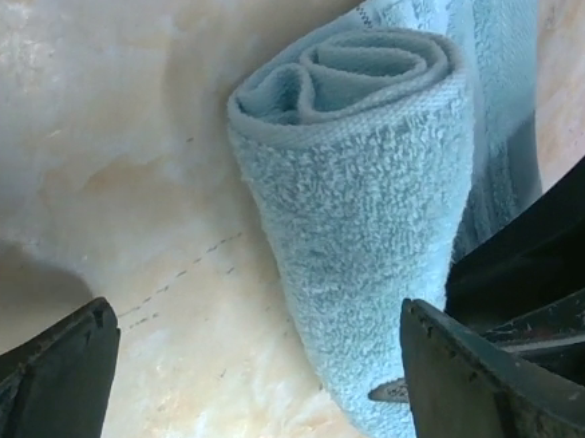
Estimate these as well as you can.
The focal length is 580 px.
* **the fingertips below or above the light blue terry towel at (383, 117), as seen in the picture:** Below.
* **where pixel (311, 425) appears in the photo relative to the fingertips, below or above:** Below.
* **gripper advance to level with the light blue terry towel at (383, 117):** 22 millimeters.
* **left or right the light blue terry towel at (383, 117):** Right.
